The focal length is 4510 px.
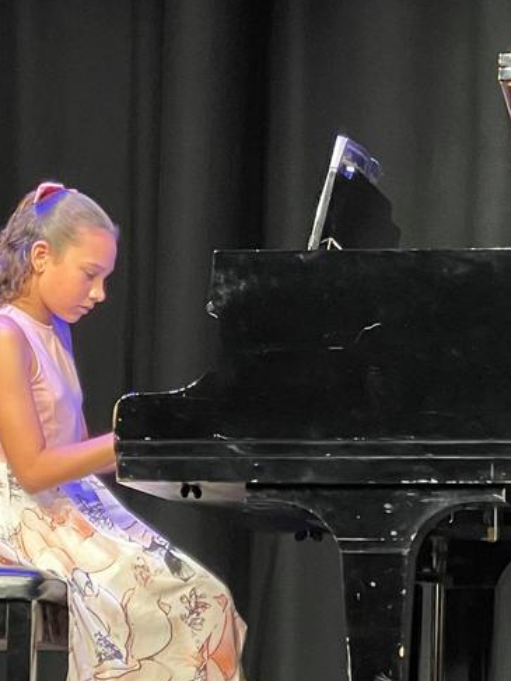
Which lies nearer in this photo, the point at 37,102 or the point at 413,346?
the point at 413,346

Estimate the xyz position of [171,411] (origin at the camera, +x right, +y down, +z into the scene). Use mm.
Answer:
(-129, 108, 6908)

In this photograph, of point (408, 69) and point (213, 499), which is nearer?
point (213, 499)

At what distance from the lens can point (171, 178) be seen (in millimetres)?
10462

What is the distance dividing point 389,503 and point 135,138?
4.16m

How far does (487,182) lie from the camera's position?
10112 mm

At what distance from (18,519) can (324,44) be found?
8.46 feet

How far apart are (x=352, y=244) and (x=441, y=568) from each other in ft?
2.18

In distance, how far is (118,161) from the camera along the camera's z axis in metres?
10.8

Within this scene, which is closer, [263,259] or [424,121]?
[263,259]

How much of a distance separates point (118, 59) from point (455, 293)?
415 centimetres

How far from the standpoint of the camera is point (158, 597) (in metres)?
7.95

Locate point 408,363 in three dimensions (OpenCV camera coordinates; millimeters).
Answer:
(230, 35, 6797)

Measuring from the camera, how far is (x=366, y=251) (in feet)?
22.5

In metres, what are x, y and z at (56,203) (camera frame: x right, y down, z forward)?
(-0.37, -0.26, 8.50)

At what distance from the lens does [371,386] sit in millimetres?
6798

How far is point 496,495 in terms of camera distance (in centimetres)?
665

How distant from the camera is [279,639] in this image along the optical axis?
10132 millimetres

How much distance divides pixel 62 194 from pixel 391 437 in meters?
1.98

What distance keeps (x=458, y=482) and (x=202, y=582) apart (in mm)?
1397

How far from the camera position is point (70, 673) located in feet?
26.2
